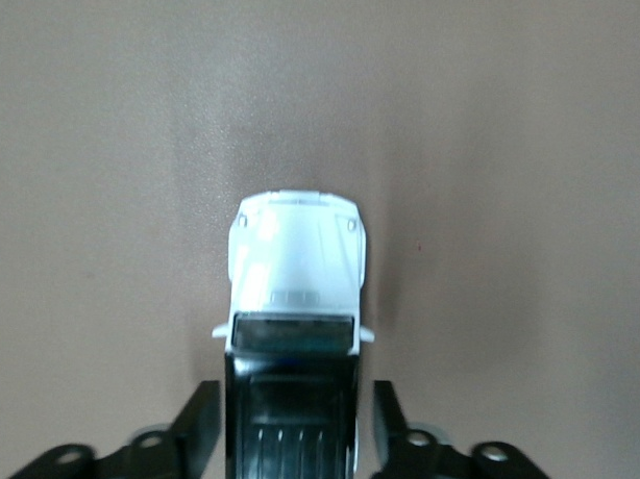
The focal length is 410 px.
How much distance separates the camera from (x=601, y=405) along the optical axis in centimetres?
17.8

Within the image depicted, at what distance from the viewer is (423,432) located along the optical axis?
11.3 centimetres

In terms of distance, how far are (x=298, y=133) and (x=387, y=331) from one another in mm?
91

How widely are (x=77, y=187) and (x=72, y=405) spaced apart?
9.4 cm

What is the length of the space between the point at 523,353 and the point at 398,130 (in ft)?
0.36

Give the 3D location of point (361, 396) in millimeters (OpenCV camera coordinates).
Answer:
(18, 69, 177)

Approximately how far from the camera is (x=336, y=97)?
0.16 m

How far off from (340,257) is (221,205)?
0.06 metres

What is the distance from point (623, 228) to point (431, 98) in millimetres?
100

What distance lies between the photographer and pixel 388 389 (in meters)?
0.14

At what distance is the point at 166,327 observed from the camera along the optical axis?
0.17 m

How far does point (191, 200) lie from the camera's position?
0.544 feet

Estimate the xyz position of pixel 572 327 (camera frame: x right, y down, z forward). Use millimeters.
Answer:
(110, 39, 174)

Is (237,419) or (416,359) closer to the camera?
(237,419)

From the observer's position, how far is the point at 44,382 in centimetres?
17.2

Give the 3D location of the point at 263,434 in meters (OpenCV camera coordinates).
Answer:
(-0.018, 0.063, 0.129)

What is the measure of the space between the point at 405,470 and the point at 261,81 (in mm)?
143

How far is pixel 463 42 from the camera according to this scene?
0.531 feet

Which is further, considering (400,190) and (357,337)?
(400,190)

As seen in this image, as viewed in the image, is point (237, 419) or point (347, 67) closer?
point (237, 419)

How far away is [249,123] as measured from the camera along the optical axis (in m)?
0.16
